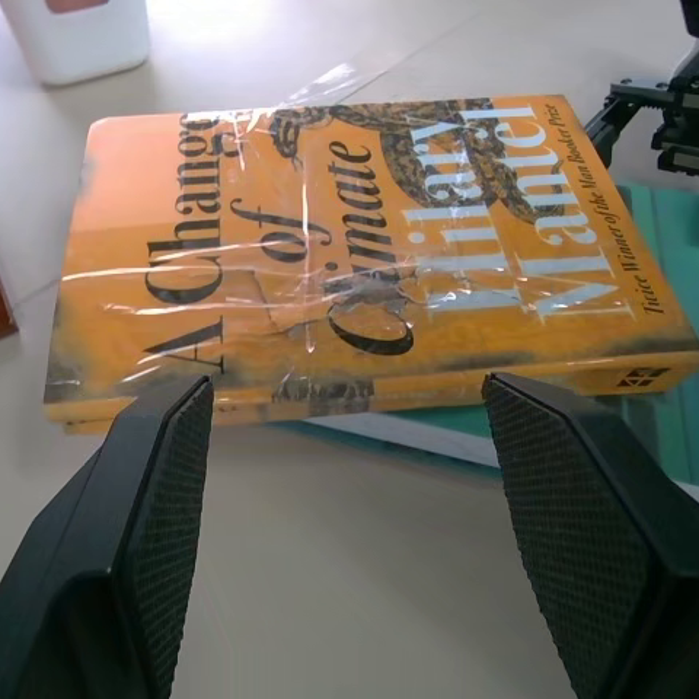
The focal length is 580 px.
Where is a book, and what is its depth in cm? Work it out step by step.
Location: (367, 246)
Endpoints: (61, 278), (640, 237)
Apparent size = sqrt((640 - 61)^2 + (278 - 237)^2) = 580 px
True size: about 24.6 cm
Depth = focal length * true size / apparent size = 580 * 24.6 / 580 = 24.6 cm
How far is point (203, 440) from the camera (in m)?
0.09
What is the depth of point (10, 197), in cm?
35.6
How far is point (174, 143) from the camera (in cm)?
29.2
